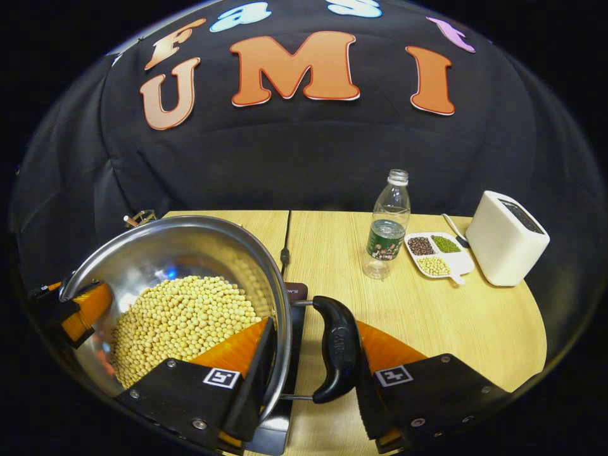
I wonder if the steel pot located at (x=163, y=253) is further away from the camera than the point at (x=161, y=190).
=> no
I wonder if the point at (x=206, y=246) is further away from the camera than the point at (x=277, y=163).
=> no
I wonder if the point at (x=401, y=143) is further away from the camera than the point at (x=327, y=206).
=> no
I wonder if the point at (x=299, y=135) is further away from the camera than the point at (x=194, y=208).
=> no
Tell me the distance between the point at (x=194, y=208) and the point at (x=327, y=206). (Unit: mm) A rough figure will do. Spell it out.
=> four hundred eighty-one millimetres
